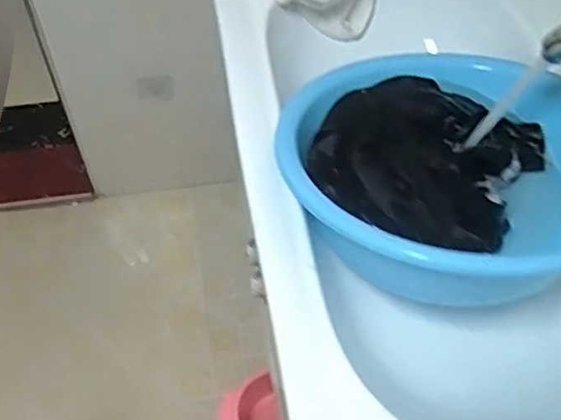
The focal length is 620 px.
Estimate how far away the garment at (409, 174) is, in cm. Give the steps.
Edges: (308, 144), (509, 229)
Real size ≈ 23.5 cm
Size in the image = √((509 − 308)² + (229 − 144)²) = 218 px
Depth = focal length × real size ÷ size in the image = 620 × 23.5 ÷ 218 = 66.8 cm
